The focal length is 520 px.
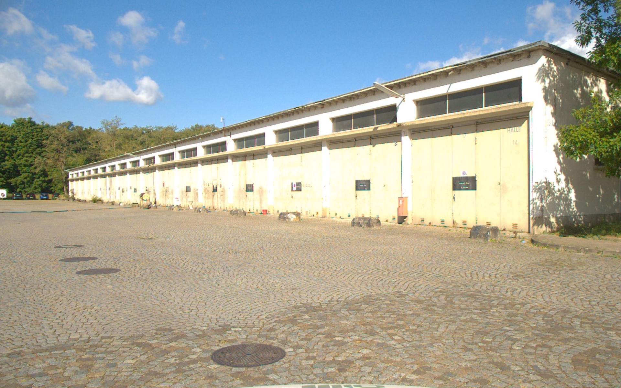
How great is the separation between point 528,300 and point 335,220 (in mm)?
17767

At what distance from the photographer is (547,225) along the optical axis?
638 inches

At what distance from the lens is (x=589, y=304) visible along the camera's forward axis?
7119mm

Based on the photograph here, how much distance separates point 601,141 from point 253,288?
32.2 ft

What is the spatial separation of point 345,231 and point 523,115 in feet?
23.0

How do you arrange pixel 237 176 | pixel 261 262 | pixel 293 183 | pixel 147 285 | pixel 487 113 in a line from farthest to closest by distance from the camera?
pixel 237 176 > pixel 293 183 > pixel 487 113 > pixel 261 262 > pixel 147 285

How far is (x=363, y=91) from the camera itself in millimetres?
23082

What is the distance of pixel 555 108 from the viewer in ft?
53.7

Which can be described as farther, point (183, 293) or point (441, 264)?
point (441, 264)

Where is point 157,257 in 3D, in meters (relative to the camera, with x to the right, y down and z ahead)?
(-3.82, 1.54, 12.56)

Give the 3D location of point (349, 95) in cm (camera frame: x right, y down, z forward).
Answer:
(157, -417, 2405)

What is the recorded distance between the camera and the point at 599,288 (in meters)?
8.26

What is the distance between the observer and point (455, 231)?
17.7 meters

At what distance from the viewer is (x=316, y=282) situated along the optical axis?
8.88 metres

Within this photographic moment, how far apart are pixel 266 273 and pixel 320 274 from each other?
1.02m

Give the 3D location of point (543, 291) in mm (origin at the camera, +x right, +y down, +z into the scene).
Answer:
(3522, 1485, 8083)

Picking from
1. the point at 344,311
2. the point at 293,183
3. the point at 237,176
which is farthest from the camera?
the point at 237,176

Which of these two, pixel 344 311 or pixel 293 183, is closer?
pixel 344 311

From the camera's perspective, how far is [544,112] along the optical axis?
16.2m

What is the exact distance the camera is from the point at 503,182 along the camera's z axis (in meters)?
17.5

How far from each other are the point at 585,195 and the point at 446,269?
955cm

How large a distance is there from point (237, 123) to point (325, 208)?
11.1m
